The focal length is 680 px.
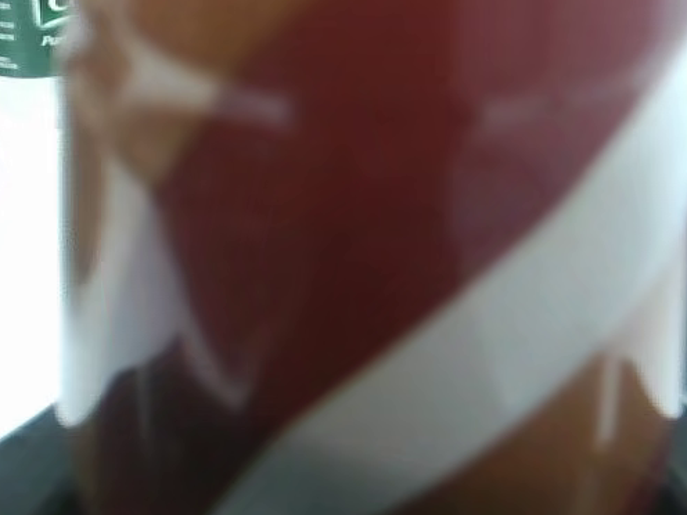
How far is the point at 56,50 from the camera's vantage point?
226mm

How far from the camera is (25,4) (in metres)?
0.212

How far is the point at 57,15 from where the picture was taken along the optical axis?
218 millimetres

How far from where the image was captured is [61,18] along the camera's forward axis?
0.220 metres

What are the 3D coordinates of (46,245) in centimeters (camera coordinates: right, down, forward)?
(-9.2, -0.4, 21.7)

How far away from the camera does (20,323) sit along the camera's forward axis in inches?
7.77

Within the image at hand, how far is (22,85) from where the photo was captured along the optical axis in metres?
0.233

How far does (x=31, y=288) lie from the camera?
205 millimetres

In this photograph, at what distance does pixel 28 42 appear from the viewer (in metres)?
0.221

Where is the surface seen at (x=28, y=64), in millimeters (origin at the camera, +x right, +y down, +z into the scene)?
(-104, -64, 227)

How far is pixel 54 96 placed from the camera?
240 mm
